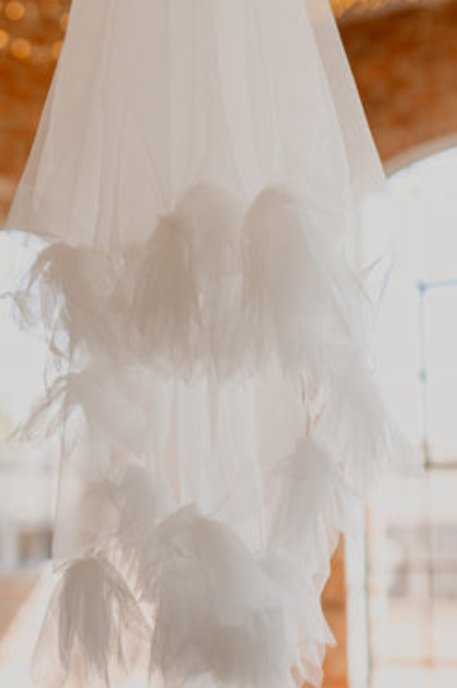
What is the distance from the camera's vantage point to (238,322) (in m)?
2.28

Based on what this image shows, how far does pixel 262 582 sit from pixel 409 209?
5.11m

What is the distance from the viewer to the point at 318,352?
231 centimetres

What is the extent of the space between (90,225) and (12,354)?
0.34 metres

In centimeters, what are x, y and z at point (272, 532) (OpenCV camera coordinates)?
(6, 26, 238)

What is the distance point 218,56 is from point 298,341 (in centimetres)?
44

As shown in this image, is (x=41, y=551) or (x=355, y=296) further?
(x=41, y=551)

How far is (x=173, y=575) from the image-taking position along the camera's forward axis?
2.29 metres

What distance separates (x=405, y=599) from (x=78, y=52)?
5715 mm

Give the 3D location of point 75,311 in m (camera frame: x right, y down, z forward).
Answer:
(-0.22, -0.05, 2.35)

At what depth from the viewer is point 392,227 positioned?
2473mm

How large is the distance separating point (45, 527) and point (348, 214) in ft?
15.6

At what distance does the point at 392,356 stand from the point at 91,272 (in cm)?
51

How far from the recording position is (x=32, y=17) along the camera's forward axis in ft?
23.2

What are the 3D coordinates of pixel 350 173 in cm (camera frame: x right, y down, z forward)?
(18, -25, 245)

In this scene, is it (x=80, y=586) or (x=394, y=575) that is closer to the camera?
(x=80, y=586)

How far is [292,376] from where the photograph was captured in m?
2.36

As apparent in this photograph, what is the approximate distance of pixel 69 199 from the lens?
2.43m

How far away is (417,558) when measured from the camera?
25.1ft

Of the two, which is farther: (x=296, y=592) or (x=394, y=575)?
(x=394, y=575)

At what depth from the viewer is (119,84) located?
2.42 m
